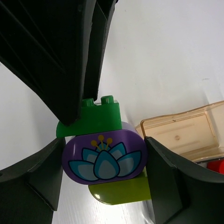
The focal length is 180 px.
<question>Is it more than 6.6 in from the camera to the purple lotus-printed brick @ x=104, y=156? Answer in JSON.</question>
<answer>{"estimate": false}</answer>
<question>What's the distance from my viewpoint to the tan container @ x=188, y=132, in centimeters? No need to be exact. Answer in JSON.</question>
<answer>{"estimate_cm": 34}</answer>
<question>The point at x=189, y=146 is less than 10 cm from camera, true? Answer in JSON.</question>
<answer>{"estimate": false}</answer>
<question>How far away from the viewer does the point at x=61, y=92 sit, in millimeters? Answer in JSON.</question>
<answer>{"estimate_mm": 109}</answer>
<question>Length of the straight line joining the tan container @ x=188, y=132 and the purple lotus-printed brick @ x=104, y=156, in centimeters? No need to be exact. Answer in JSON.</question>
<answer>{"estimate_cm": 26}</answer>
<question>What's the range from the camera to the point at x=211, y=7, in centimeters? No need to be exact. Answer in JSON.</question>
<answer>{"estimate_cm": 41}</answer>
